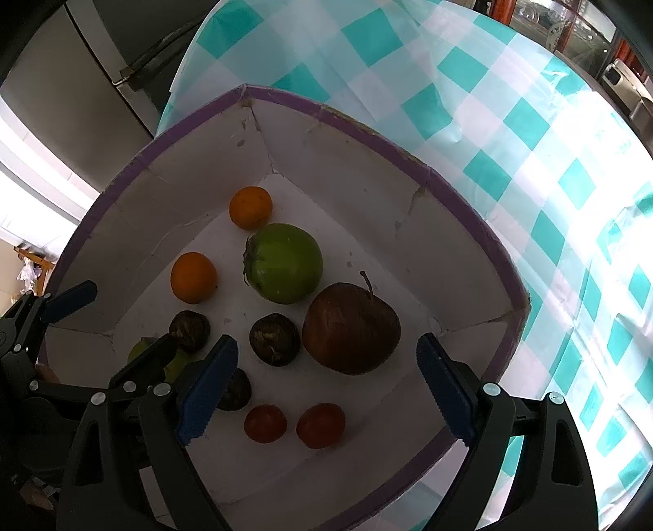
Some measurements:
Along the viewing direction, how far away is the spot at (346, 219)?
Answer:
The camera is 22.2 cm from the spot at (346, 219).
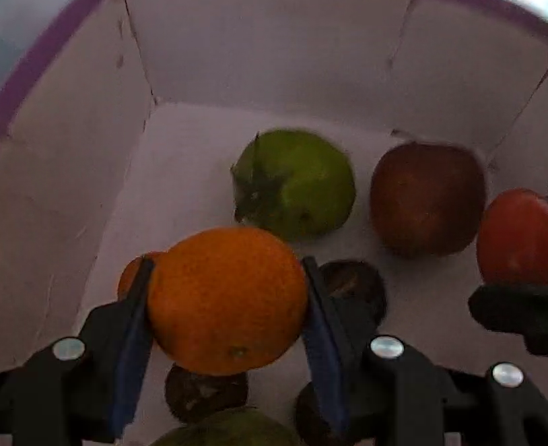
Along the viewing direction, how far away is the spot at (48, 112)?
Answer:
The camera is 16.1 cm from the spot at (48, 112).
